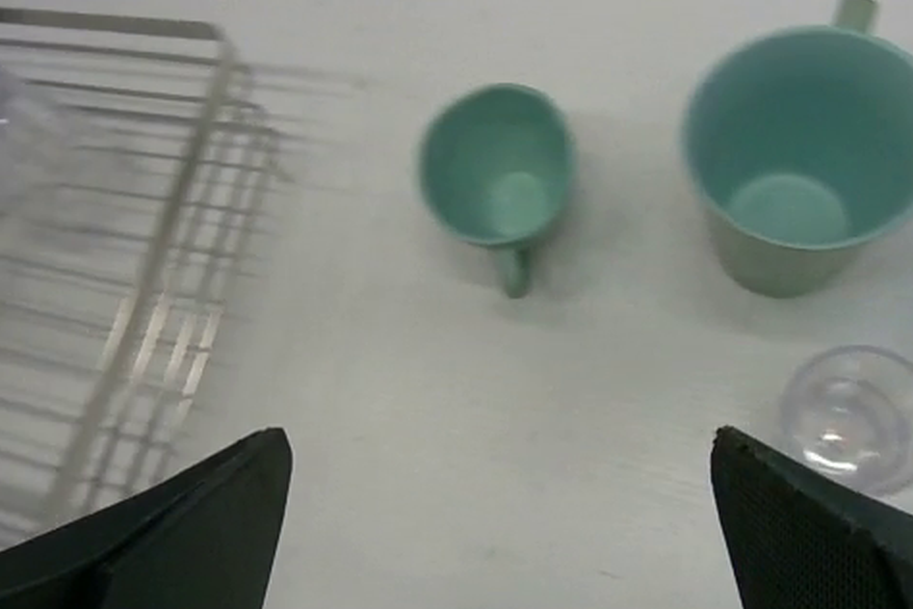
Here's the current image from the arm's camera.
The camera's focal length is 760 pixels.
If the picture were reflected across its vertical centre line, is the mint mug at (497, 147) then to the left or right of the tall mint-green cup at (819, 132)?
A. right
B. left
A. right
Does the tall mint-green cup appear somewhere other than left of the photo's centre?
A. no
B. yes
B. yes
